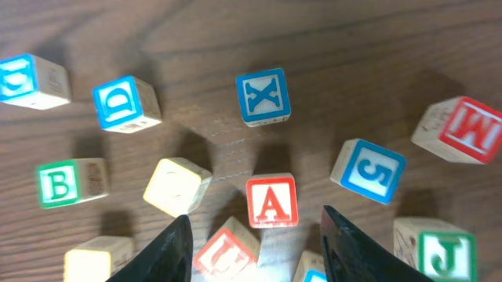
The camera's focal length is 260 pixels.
1. Looking at this image, is the yellow block at (x=180, y=180) placed to the right or the left of the red-faced block at (x=271, y=189)?
left
2. From what you can see, is the red-faced block at (x=271, y=189) narrow enough to fit between fingers opened to 0.5 inches? Yes or no?
No
